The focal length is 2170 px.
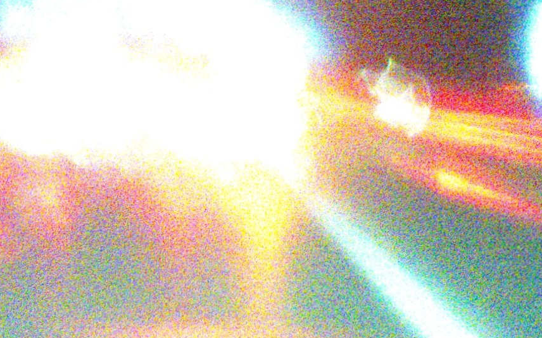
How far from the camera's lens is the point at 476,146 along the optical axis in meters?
39.3

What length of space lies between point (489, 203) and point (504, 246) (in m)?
0.81

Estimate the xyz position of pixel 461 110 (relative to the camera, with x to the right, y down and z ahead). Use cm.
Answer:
(345, -105, 3933)

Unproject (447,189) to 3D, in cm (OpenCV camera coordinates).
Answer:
(320, 38, 3948)

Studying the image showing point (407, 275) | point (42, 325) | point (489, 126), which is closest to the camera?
point (42, 325)

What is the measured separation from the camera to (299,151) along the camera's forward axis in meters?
34.3

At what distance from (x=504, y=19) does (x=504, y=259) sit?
431 centimetres

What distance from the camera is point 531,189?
39249mm

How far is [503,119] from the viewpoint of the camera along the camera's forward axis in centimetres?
3928

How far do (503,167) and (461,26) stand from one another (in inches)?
105

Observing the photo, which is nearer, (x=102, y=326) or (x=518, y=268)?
(x=102, y=326)

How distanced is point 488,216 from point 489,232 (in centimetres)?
33

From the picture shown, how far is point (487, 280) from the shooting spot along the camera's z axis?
39.3 meters

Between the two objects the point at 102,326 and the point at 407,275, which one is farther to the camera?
the point at 407,275

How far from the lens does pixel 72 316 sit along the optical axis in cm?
1413

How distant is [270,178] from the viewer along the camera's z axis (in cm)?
3415

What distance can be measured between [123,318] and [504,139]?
1004 inches

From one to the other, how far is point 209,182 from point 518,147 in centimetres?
747

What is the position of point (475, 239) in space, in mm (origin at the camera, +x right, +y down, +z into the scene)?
(3696, 1262, 39278)

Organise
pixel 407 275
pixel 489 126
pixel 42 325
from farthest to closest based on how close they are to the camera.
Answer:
pixel 489 126 > pixel 407 275 > pixel 42 325

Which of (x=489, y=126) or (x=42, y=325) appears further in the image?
(x=489, y=126)

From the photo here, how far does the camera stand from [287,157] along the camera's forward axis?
112ft

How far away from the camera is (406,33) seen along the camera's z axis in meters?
39.4
